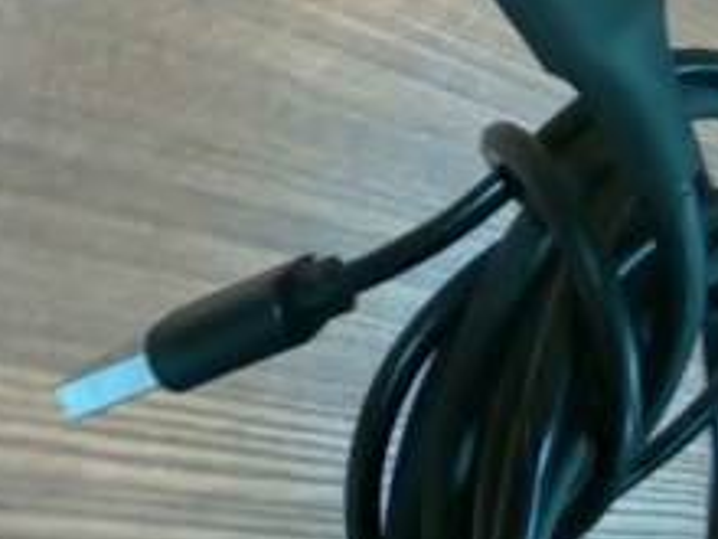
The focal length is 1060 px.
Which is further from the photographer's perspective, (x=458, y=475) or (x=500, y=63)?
(x=500, y=63)

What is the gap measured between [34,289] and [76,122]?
4.7 centimetres

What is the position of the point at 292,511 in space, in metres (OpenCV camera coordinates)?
(-0.020, 0.077, 0.345)

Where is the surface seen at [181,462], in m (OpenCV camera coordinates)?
(-0.052, 0.058, 0.327)

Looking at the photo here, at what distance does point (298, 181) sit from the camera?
327 millimetres

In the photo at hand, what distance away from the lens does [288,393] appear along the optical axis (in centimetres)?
33.7

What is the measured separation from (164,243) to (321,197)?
0.162 ft

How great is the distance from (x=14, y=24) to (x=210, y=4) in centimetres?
5.2

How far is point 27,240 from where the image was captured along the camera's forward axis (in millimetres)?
299

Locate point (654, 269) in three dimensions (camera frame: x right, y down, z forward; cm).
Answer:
(2.8, 0.0, 9.6)

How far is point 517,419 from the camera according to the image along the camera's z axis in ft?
0.30

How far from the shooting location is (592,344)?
0.09 meters

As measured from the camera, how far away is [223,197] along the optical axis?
31.9cm

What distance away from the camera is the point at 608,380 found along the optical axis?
9.2 cm

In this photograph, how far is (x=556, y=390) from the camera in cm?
9.2

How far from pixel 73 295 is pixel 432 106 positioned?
0.12m

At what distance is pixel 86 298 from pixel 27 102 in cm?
5.5

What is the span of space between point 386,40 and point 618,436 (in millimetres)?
254

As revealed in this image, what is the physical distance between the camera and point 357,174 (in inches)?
13.17
